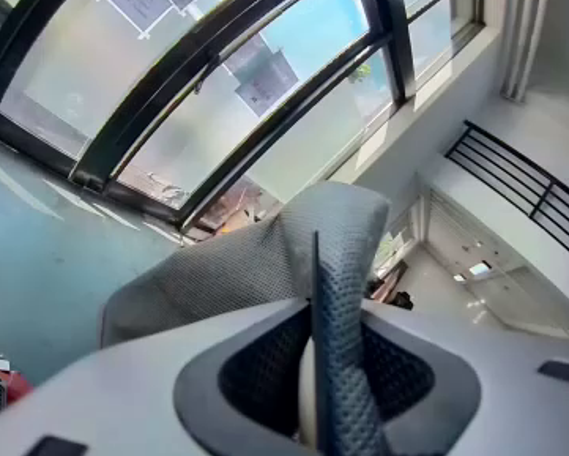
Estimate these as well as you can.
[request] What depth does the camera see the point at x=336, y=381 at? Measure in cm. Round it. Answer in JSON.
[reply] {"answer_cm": 8}
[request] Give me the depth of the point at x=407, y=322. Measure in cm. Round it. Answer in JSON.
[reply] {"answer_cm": 8}
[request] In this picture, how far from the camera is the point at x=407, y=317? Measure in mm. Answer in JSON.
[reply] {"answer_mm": 81}
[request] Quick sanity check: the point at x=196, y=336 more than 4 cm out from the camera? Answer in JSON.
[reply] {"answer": true}
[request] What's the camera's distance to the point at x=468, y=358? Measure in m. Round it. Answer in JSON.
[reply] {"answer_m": 0.05}
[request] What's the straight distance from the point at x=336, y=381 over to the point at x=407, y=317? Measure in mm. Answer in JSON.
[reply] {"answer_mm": 34}
